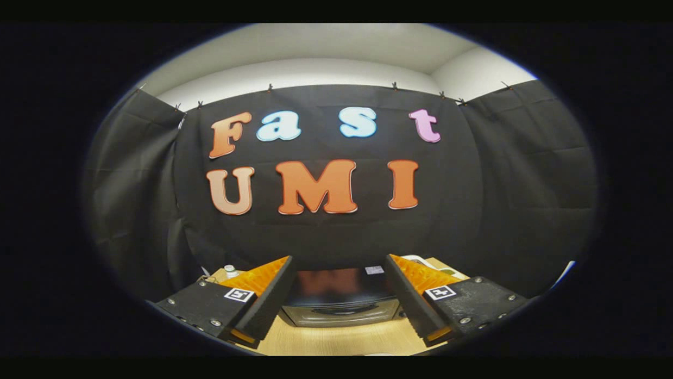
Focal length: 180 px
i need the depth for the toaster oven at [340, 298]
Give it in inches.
16.0 inches
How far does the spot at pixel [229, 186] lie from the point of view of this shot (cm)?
76.5 centimetres
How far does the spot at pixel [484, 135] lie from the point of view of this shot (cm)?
73.8 centimetres
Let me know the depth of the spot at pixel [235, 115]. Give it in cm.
75.3 centimetres
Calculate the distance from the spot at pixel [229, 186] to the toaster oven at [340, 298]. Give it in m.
0.744 metres
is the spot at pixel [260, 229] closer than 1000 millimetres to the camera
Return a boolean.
true
